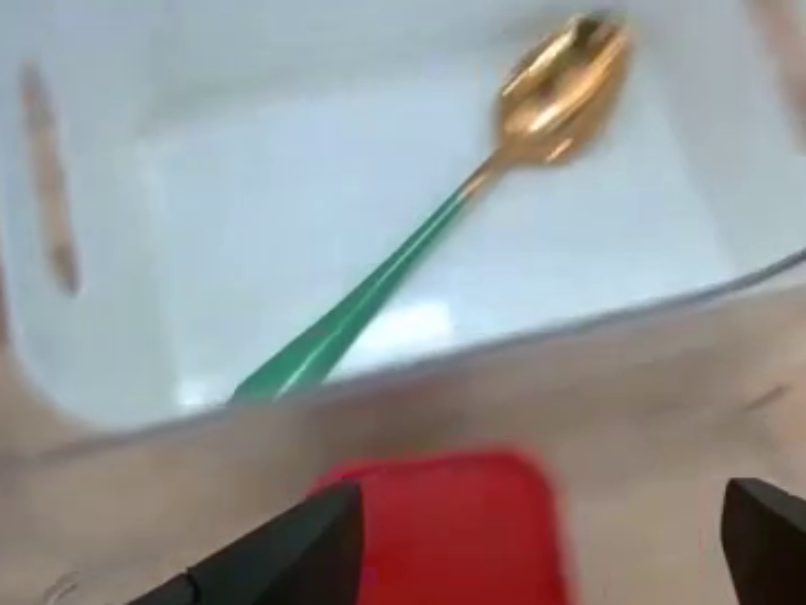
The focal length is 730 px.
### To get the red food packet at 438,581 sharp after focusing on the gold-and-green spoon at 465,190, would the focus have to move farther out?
No.

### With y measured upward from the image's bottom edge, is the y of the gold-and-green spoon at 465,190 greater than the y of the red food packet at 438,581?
Yes.

